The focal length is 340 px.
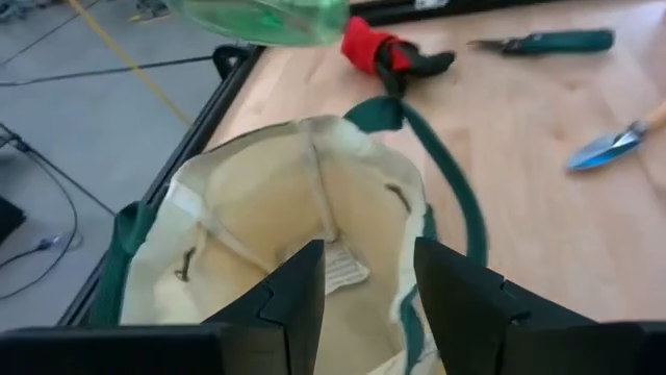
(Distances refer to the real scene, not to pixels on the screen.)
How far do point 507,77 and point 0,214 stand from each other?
255.7cm

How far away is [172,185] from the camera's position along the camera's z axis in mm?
206

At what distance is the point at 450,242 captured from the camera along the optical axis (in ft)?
0.968

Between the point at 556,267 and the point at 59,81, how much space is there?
429.5 cm

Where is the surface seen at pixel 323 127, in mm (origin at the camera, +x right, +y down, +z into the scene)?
(-8, -41, 220)

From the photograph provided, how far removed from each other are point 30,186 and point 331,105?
259.9 centimetres

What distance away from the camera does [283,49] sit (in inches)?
24.37

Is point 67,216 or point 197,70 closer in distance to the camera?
point 67,216

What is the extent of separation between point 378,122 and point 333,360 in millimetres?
179

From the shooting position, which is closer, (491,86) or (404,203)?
(404,203)

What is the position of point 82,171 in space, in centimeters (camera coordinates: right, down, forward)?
(-161.1, -12.5, 212.3)

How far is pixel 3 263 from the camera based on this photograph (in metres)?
1.750

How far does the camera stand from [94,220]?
1791mm

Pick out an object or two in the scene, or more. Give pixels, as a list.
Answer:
- green loop handle (455, 176)

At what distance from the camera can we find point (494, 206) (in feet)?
1.007

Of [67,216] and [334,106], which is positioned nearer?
[334,106]

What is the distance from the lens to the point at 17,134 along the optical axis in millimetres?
2561

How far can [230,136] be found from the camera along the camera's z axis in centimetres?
47.5
